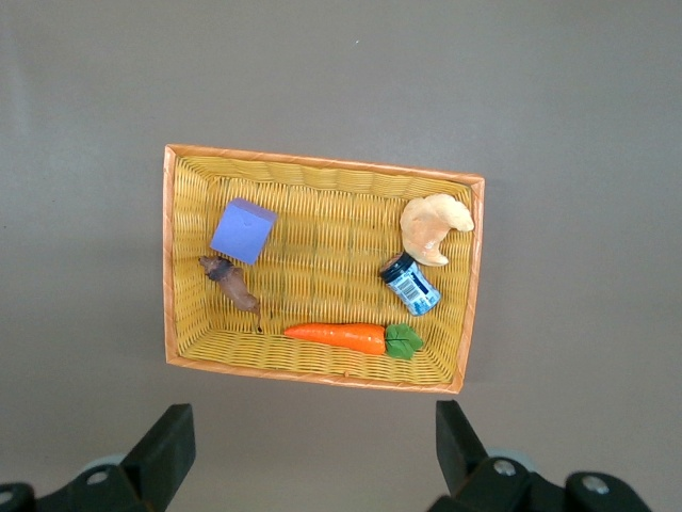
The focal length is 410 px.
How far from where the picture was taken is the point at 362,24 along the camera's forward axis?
53.5 centimetres

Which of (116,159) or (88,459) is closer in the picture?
(116,159)

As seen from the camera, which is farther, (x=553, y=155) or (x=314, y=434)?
(x=314, y=434)

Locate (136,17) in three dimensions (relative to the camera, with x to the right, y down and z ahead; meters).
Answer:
(-0.271, -0.315, 0.536)

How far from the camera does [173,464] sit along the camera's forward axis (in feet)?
0.428

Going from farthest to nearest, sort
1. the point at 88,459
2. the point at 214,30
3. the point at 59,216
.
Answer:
the point at 88,459
the point at 59,216
the point at 214,30

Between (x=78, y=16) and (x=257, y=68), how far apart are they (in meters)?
0.243

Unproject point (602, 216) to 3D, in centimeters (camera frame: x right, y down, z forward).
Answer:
(35.9, -5.8, 56.6)

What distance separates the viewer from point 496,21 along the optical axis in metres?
0.532

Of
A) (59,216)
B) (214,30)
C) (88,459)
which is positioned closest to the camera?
(214,30)

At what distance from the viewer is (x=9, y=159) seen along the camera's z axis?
56.3 centimetres

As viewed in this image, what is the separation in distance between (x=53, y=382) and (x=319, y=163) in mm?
509

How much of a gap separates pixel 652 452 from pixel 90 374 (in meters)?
0.847

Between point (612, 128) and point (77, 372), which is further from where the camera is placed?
point (77, 372)

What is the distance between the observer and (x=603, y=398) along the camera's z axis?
0.603 m

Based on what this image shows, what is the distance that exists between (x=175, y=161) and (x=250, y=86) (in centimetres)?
14.7

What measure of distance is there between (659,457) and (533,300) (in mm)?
316

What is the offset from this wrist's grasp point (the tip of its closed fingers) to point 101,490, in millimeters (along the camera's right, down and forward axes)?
(-47, -4, -66)

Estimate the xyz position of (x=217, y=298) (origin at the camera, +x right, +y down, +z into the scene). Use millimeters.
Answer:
(-177, 57, 583)

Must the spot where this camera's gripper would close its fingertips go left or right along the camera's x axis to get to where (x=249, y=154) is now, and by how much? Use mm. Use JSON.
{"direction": "left", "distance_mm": 101}

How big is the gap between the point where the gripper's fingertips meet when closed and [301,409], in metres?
0.475

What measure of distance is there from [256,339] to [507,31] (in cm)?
53.4

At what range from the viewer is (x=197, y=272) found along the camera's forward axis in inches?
21.99

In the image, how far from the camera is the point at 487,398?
60.5 centimetres

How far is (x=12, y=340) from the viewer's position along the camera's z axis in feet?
1.958

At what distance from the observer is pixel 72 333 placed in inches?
23.42

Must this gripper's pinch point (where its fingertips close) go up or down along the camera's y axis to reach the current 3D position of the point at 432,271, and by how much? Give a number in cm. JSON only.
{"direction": "up", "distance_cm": 4.1}
